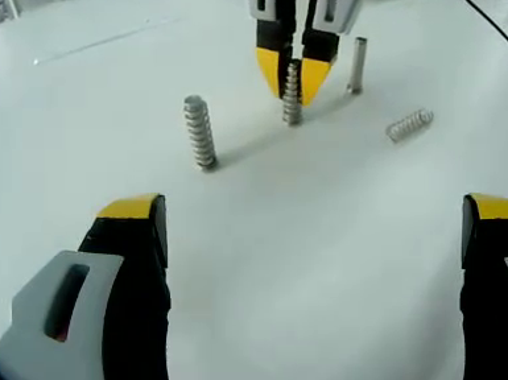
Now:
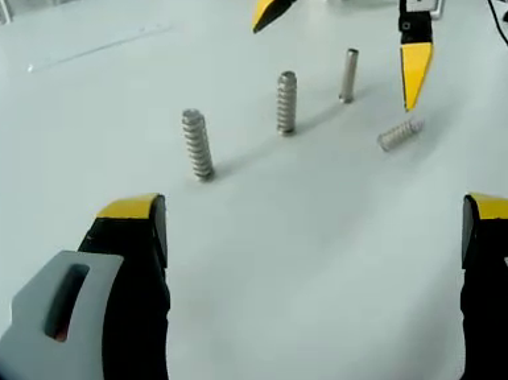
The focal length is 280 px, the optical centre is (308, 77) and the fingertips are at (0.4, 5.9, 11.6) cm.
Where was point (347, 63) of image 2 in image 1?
[356, 53]
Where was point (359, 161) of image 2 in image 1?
[364, 153]
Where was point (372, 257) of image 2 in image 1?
[377, 254]
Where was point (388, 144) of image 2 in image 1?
[397, 135]
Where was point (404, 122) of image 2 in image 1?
[414, 112]
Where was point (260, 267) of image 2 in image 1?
[262, 260]
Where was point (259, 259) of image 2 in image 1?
[261, 252]
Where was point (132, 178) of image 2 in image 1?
[133, 168]
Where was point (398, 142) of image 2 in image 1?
[407, 133]
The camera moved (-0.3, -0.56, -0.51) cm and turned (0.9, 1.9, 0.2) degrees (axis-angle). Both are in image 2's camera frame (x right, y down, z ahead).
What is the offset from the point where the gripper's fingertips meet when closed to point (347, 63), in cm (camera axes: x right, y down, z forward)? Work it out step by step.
In image 1: (356, 53)
Lens distortion: small
Corrected for the turn = (356, 53) rotated by (-0.9, -1.9, -0.2) degrees = (346, 57)
Shift in y = 57 - 63 = -6 px, too small to triangulate
Depth by eye ≈ 28.0 cm
Right of the camera = (x - centre x) × depth / focal length = (347 - 308) × 28.0 / 280 = 3.9 cm
Down from the camera = (y - centre y) × depth / focal length = (63 - 77) × 28.0 / 280 = -1.4 cm
Offset = (right, down, depth) - fingertips = (3.9, -1.4, 28.0) - (0.4, 5.9, 11.6) = (3.5, -7.3, 16.4) cm
Would the fingertips close on that exact spot? no
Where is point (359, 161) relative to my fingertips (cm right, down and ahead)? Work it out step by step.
In image 1: (364, 153)
Lens distortion: small
Corrected for the turn = (364, 153) rotated by (-0.9, -1.9, -0.2) degrees = (355, 157)
Shift in x = 355 - 359 = -4 px, too small to triangulate
Depth by eye ≈ 22.1 cm
Right of the camera ≈ 4.2 cm
Down from the camera ≈ 6.9 cm
Offset = (right, down, depth) - fingertips = (4.2, 6.9, 22.1) - (0.4, 5.9, 11.6) = (3.8, 1.0, 10.5) cm
Would the fingertips close on that exact spot? no
